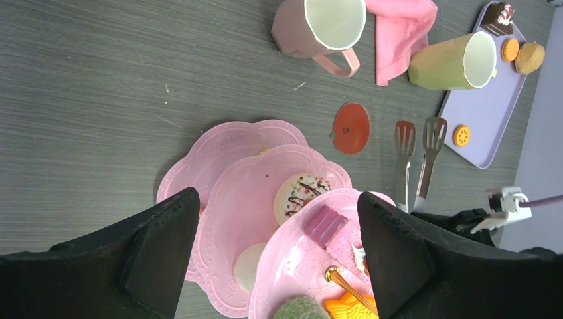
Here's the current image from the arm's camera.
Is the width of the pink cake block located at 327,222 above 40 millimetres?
No
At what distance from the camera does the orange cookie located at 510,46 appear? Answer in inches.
24.4 inches
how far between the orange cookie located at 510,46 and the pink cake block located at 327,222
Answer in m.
0.694 metres
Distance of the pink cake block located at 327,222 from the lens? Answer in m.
0.203 metres
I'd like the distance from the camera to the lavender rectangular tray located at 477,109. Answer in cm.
62.0 centimetres
